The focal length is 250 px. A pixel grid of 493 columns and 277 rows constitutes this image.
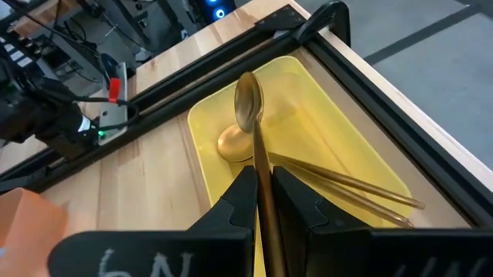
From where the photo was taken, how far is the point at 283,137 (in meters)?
0.285

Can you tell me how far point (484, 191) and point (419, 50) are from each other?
140.0 cm

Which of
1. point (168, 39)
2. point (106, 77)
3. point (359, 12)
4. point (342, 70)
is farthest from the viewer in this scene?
point (168, 39)

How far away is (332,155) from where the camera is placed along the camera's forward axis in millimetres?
251

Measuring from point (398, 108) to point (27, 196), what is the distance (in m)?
0.428

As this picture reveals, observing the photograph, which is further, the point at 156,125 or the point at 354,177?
the point at 156,125

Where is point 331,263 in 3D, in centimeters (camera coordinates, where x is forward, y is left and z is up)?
(5.6, -1.9, -2.9)

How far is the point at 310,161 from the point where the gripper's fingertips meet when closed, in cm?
15.9

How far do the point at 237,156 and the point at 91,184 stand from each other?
23.9 centimetres

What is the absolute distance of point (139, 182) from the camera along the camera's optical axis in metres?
0.331

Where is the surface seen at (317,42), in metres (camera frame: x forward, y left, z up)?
(0.329, -0.096, 0.124)

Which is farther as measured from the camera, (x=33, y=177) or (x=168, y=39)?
(x=168, y=39)

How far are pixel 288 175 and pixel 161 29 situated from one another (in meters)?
2.351

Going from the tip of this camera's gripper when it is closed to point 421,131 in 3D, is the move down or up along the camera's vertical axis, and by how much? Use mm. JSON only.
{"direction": "up", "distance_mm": 23}

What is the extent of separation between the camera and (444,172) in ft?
0.649

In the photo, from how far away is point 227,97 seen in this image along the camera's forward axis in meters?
0.270

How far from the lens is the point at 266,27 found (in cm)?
36.9

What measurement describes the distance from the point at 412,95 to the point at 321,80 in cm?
109.8

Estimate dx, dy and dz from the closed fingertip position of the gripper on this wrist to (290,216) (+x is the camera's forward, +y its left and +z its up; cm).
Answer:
(-3.0, -0.4, -0.7)

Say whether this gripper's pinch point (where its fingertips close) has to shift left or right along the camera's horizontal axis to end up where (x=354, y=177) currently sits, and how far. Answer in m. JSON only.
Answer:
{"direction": "right", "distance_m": 0.091}

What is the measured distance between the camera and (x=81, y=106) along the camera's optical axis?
0.471 metres

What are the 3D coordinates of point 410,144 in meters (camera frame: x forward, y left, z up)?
(0.219, -0.146, -0.007)

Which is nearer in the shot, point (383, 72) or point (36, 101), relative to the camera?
point (36, 101)

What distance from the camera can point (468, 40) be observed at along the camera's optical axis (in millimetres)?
1199

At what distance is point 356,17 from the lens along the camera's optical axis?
1583mm

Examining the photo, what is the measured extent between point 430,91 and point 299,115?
3.818 feet

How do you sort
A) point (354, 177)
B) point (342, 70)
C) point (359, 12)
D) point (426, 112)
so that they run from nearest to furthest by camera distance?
point (354, 177) < point (342, 70) < point (426, 112) < point (359, 12)
